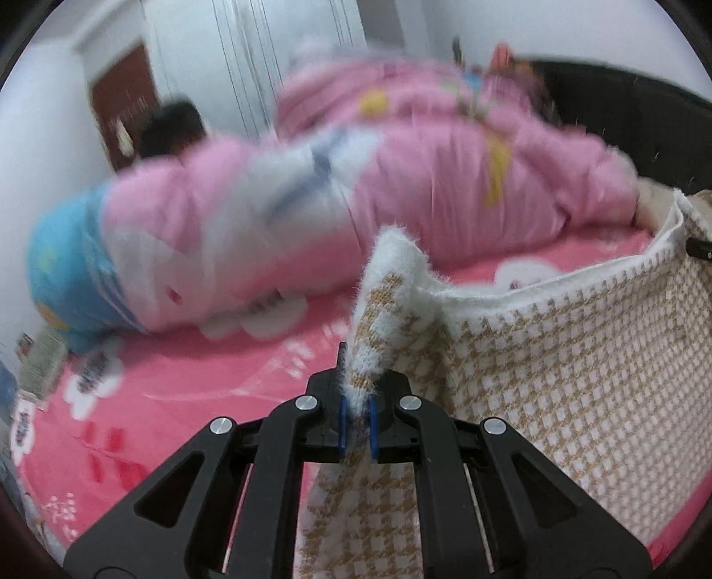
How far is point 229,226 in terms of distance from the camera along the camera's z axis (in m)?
0.26

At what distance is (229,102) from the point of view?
153.9cm

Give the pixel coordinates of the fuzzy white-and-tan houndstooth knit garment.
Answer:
(556,379)

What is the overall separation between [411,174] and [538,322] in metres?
0.23

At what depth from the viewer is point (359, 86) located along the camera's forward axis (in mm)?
422

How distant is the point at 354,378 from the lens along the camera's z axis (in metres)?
0.09

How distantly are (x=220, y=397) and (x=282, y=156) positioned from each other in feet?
0.96

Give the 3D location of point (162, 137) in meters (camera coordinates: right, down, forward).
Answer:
(-0.448, -0.335, 0.437)

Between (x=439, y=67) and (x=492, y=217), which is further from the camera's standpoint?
(x=439, y=67)

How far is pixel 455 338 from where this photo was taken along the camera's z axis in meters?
0.11

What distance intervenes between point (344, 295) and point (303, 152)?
19.7 centimetres

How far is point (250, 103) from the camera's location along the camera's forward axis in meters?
1.58

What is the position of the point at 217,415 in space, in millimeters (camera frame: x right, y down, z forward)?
(-163, 152, 260)

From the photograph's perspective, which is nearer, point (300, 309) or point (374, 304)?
point (374, 304)

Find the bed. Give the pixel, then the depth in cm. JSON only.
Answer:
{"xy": [178, 401], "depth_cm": 28.1}

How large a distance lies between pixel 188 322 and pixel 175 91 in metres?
2.22

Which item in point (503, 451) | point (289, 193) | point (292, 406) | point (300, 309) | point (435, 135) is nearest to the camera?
point (503, 451)

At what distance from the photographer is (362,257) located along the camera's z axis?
302 millimetres

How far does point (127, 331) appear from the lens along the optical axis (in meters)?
0.41
